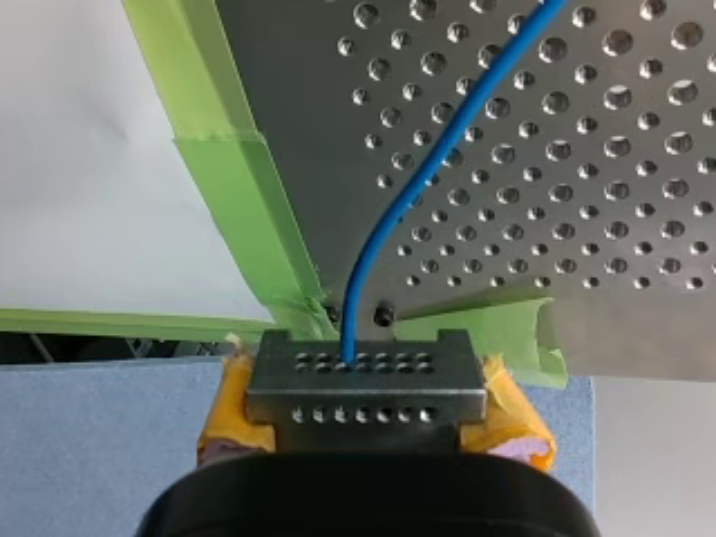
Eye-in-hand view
Q1. Does the surface at <227, 148> fall at a range of less than 70 centimeters from the camera?
Options: No | Yes
A1. Yes

Q2. Does the perforated table at <658, 168> fall at a range of less than 50 centimeters from the camera?
Options: No | Yes
A2. Yes

Q3. Does the surface at <184, 321> fall at a range of less than 20 centimeters from the camera?
Options: Yes | No
A3. No

Q4. Does the surface at <16, 34> fall at a range of less than 10 centimeters from the camera?
Options: Yes | No
A4. No

Q5. Does the surface at <153, 32> fall at a range of less than 60 centimeters from the camera?
Options: No | Yes
A5. Yes

Q6. Does the surface at <567, 365> fall at a range of less than 20 centimeters from the camera?
Options: No | Yes
A6. No

Q7. How much is the distance from the surface at <184, 321> to the perforated table at <658, 168>?
Options: 28.3 centimeters | 41.9 centimeters
A7. 28.3 centimeters

Q8. Report the depth value at the surface at <401, 139>.
Options: 27.1 centimeters | 7.7 centimeters | 14.4 centimeters | 4.1 centimeters
A8. 27.1 centimeters

